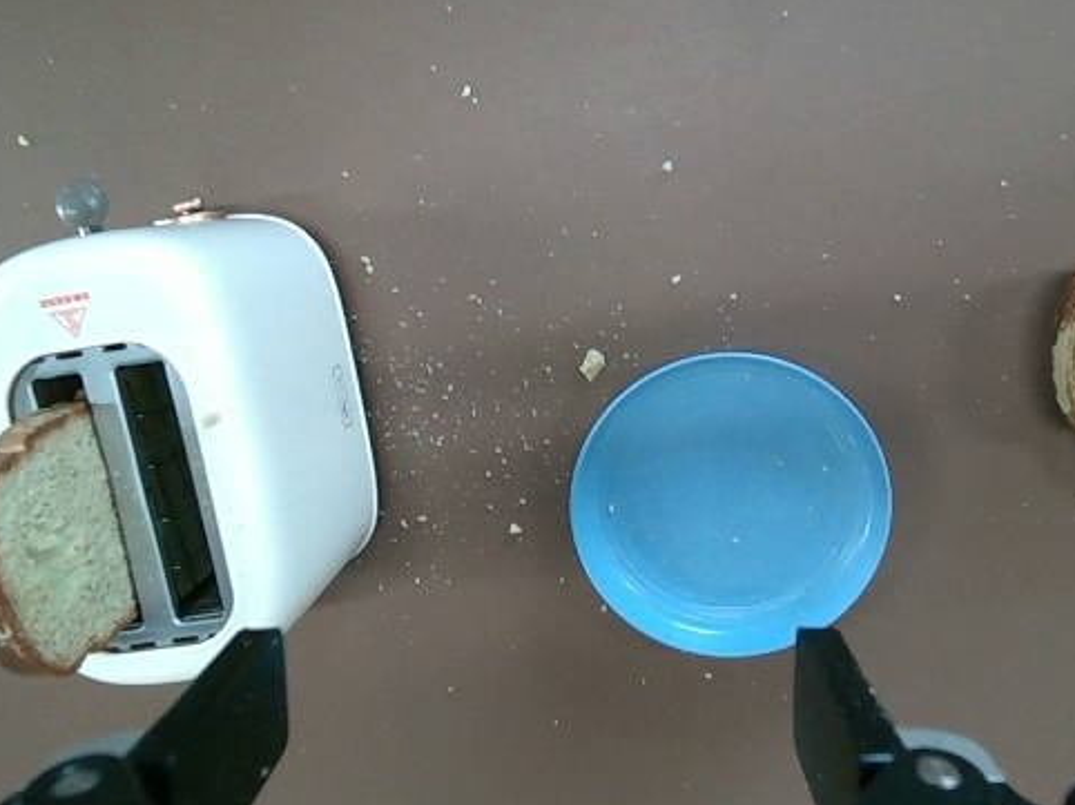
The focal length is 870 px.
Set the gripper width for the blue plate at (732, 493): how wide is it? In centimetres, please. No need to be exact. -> About 20cm across.
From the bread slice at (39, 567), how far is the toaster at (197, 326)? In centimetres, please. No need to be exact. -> About 12cm apart.
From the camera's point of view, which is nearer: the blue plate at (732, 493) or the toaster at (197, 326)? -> The toaster is nearer the lens.
